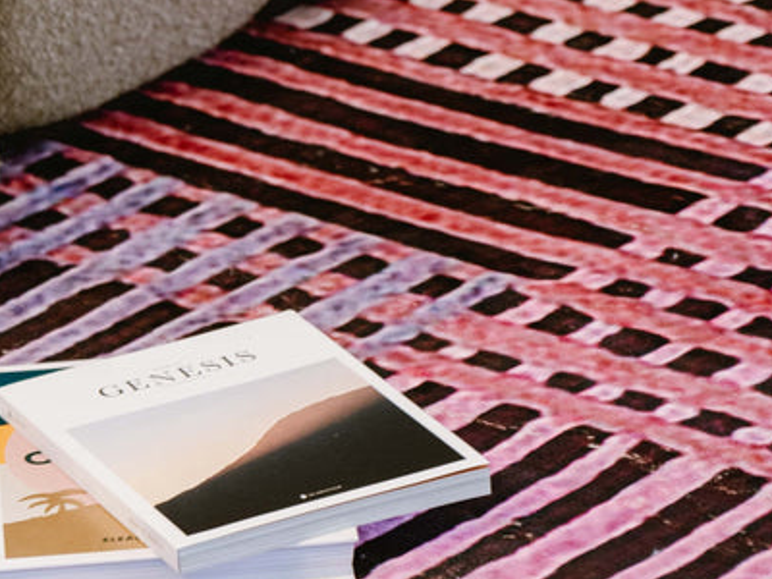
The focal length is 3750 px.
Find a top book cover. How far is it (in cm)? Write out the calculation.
Position in the image: (242, 439)
Opposite edges: (8, 417), (489, 468)
Span in the image = √((489 − 8)² + (468 − 417)²) = 484 px
True span ≈ 27.0 cm
Depth = focal length × true span ÷ span in the image = 3750 × 27.0 ÷ 484 = 209.2 cm
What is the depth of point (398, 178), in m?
2.46
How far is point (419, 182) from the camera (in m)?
2.46
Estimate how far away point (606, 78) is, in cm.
256.6
